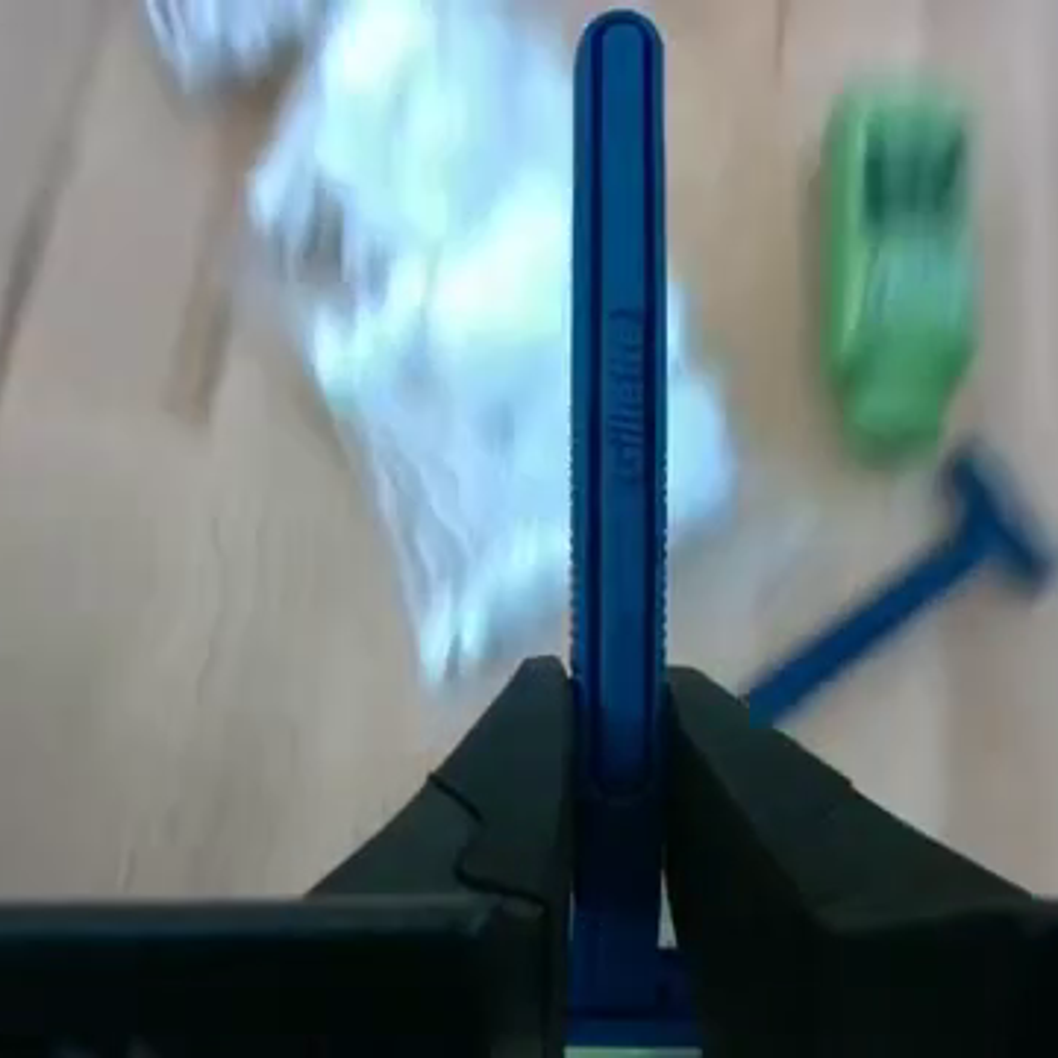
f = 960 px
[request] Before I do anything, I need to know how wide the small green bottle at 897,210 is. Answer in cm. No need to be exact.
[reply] Approx. 3 cm.
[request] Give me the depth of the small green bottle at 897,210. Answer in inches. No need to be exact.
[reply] Approx. 9 in.
